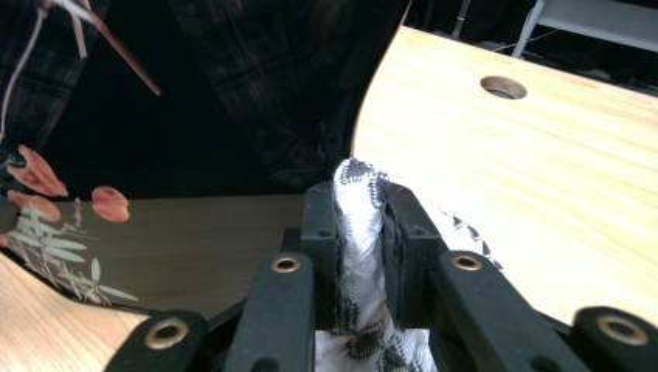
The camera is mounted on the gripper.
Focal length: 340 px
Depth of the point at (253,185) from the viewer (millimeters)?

approximately 144 millimeters

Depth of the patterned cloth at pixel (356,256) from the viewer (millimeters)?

approximately 91 millimeters

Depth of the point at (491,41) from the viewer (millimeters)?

approximately 1927 millimeters

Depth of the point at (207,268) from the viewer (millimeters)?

approximately 170 millimeters

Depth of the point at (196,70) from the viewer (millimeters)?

approximately 116 millimeters

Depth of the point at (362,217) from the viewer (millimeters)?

approximately 94 millimeters

